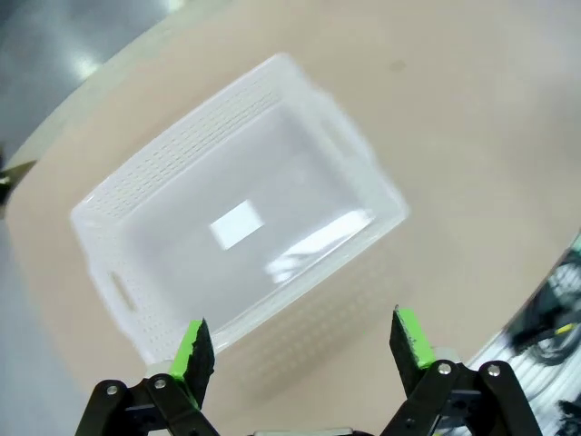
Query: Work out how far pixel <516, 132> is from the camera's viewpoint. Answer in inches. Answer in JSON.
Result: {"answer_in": 14.5}
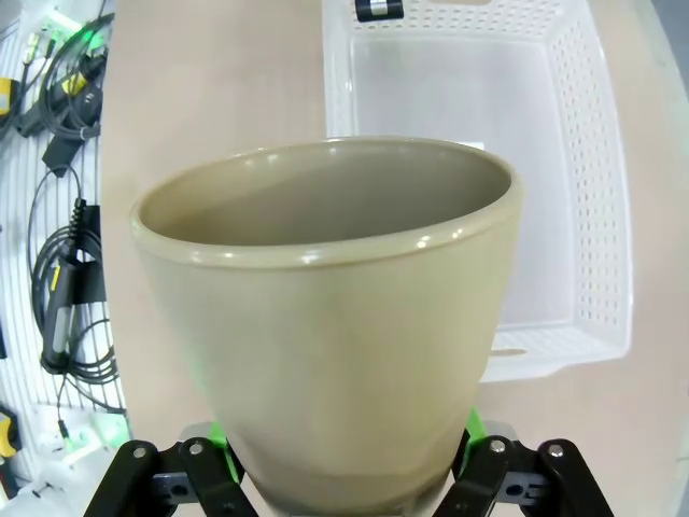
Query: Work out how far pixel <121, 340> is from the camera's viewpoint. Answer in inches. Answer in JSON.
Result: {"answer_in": 13.2}
